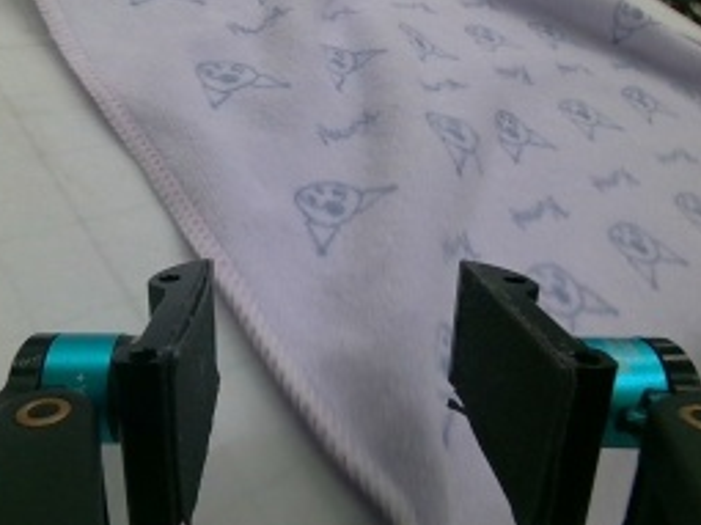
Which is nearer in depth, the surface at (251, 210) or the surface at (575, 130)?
surface at (251, 210)

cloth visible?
yes

